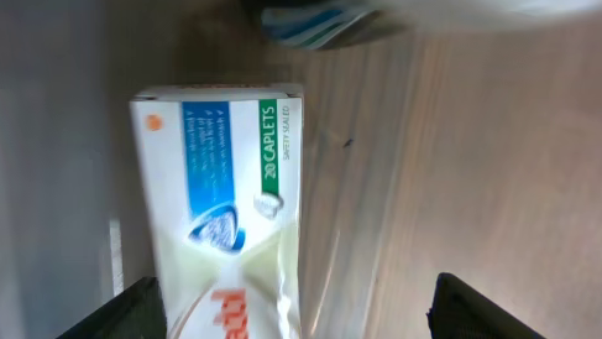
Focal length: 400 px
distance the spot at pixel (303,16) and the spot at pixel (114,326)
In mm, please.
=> About 114 millimetres, straight-line.
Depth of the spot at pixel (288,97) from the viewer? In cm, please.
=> About 11.9 centimetres from the camera.
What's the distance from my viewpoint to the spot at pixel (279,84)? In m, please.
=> Close to 0.152 metres.
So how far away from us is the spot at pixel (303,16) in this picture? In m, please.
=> Approximately 0.143 metres.
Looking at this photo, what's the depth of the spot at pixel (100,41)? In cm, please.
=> I'd say 13.9 centimetres.
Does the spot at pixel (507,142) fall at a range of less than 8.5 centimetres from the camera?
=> no
